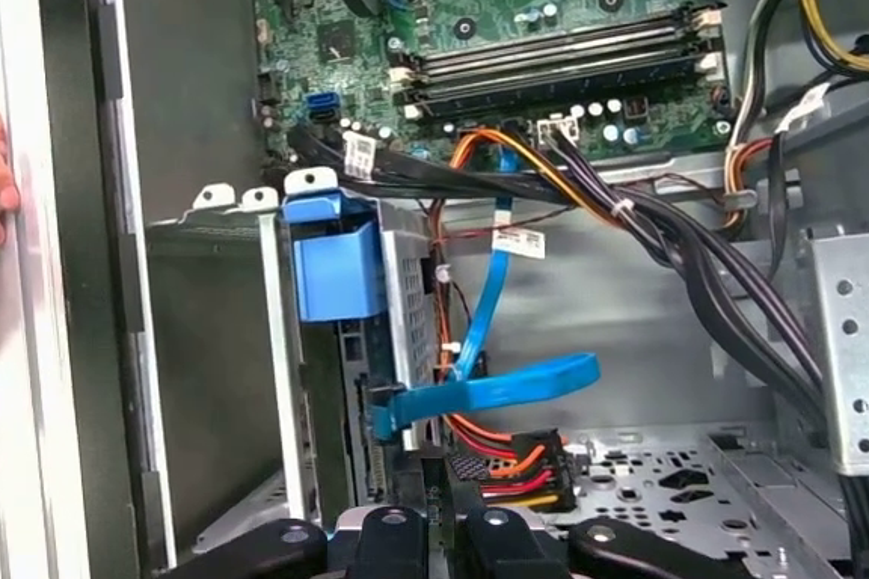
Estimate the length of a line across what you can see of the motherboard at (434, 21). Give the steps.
Actual size ~ 24.3 cm
Edges: (255, 21), (718, 21)
Apparent size = 718 - 255 = 463 px
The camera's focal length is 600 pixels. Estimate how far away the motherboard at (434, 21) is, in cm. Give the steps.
Depth = focal length * actual size / apparent size = 600 * 24.3 / 463 = 31.5 cm
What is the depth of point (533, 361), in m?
0.33
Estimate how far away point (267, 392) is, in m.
0.32
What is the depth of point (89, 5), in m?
0.19
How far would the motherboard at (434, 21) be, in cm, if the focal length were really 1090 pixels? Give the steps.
Depth = focal length * actual size / apparent size = 1090 * 24.3 / 463 = 57.2 cm
